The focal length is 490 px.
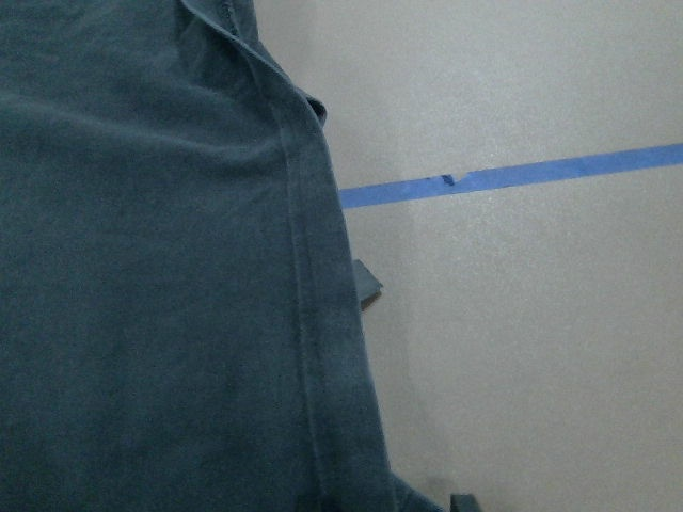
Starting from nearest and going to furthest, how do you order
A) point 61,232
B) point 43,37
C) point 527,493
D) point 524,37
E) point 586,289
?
point 527,493 → point 586,289 → point 61,232 → point 524,37 → point 43,37

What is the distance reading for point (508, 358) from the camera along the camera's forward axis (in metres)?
0.174

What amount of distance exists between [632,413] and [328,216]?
0.125 m

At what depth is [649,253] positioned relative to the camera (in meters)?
0.187

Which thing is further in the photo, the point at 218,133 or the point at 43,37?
the point at 43,37

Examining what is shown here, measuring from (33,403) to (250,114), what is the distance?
144mm

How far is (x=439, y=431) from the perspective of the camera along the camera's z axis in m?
0.166

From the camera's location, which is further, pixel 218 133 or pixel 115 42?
pixel 115 42

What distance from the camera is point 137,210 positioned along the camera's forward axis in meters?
0.209

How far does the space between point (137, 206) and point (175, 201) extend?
0.056 ft

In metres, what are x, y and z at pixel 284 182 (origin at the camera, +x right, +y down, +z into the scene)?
(-0.024, -0.030, 0.205)

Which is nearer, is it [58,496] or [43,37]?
[58,496]

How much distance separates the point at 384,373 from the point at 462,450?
3.6 centimetres

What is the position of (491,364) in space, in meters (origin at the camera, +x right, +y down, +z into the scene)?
(0.052, 0.039, 0.174)

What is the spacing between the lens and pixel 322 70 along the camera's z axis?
0.247m

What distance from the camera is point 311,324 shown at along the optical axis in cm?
17.4

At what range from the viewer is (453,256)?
19.4cm

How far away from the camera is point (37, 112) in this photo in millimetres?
239

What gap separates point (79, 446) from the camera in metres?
0.169

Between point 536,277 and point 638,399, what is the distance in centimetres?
5.2

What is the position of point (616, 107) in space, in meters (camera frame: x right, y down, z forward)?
(0.121, -0.065, 0.219)

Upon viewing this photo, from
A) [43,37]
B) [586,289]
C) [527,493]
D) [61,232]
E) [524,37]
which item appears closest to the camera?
[527,493]

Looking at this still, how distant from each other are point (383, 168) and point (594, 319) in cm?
10.3
